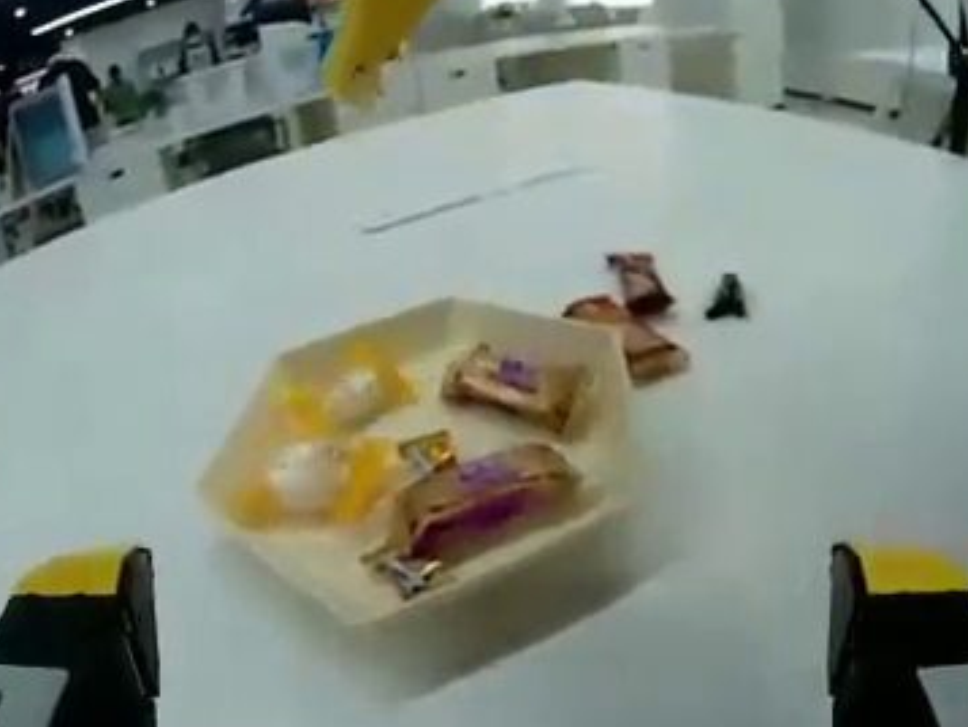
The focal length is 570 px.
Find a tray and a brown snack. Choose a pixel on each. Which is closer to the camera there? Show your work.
Tray: pixel (421, 337), depth ≈ 35.4 cm
Brown snack: pixel (535, 391), depth ≈ 28.8 cm
Depths: 28.8 < 35.4
Closer to the camera: brown snack
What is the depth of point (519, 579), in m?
0.214
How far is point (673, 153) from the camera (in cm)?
70.1
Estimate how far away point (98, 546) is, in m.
0.242
